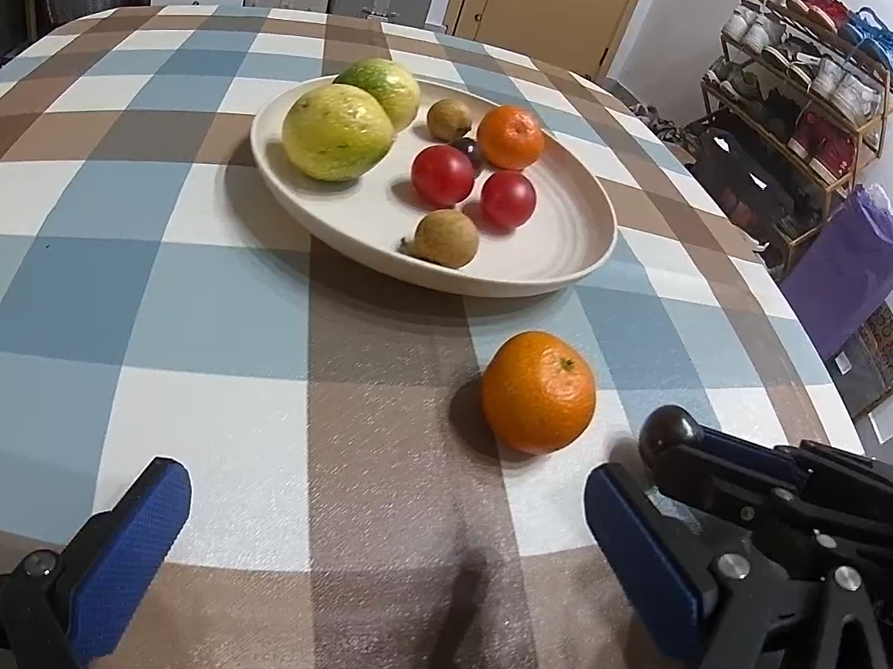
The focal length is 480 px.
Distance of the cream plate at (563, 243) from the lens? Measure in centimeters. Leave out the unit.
24.2
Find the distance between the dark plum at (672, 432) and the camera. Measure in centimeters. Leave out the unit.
14.8
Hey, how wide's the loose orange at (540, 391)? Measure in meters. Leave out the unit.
0.039
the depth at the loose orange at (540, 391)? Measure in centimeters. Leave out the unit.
14.0
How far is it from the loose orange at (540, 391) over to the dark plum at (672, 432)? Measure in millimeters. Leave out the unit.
61
